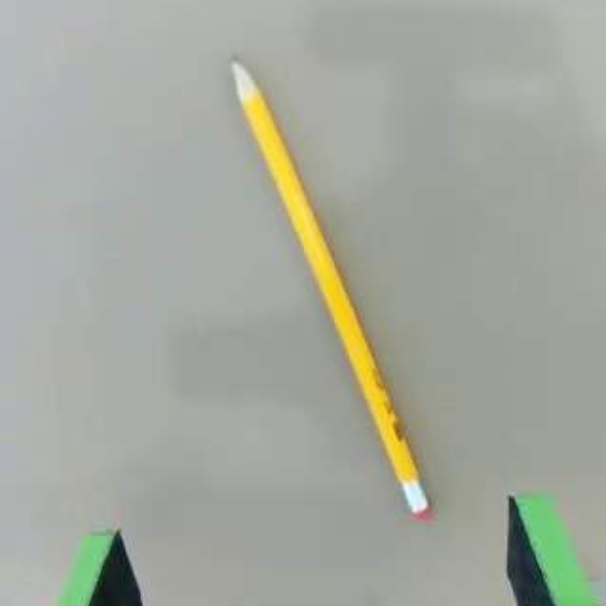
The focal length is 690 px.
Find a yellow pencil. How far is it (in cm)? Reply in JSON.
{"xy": [251, 95], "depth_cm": 22.9}
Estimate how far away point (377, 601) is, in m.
0.284
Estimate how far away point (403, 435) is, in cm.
25.9
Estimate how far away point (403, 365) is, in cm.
25.1
